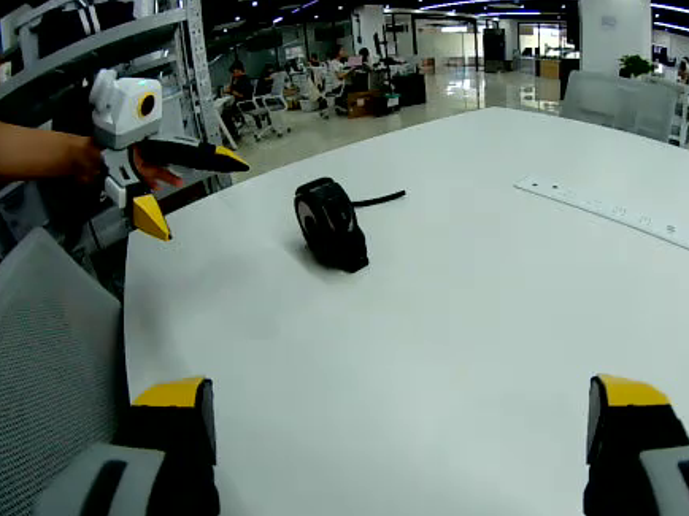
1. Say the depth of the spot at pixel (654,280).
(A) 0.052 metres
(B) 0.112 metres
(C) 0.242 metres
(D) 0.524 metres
(C) 0.242 metres
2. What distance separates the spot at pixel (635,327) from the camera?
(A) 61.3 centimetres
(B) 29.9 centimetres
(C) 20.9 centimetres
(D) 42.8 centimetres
(C) 20.9 centimetres
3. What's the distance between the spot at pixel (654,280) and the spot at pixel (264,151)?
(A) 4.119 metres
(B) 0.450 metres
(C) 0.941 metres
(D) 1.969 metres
(A) 4.119 metres
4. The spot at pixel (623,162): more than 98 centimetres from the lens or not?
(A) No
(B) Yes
(A) No
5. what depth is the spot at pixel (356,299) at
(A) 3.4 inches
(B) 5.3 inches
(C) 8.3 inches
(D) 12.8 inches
(D) 12.8 inches
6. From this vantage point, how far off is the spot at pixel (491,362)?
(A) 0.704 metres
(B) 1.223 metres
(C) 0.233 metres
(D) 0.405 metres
(C) 0.233 metres
